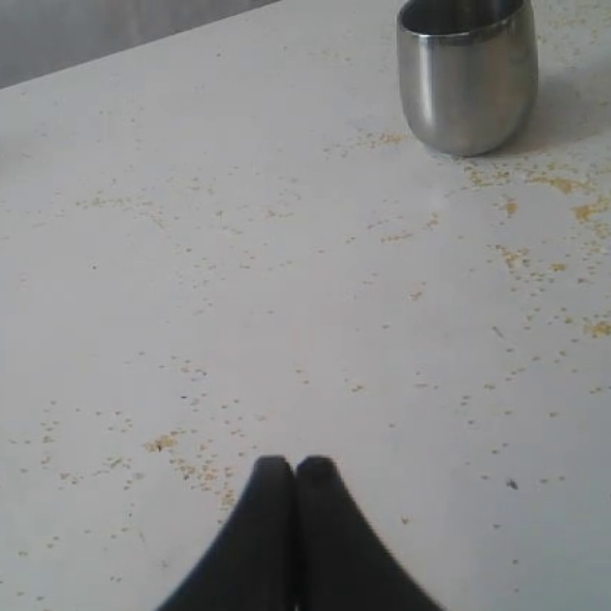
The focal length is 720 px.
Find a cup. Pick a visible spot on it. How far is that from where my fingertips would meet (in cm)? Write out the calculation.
Where the fingertips would meet: at (293, 509), depth ≈ 12.0 cm
Cup: at (468, 57), depth ≈ 35.8 cm
Forward = object depth − fingertip depth = 35.8 − 12.0 = 23.8 cm
Right of the fingertips ≈ 9.0 cm
Down from the fingertips ≈ -16.1 cm
Distance = √(forward² + right² + down²) = √(23.8² + 9.0² + (-16.1)²) = 30.1 cm
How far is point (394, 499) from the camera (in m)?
0.26
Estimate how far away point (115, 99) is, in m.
0.60
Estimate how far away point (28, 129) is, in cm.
60.1
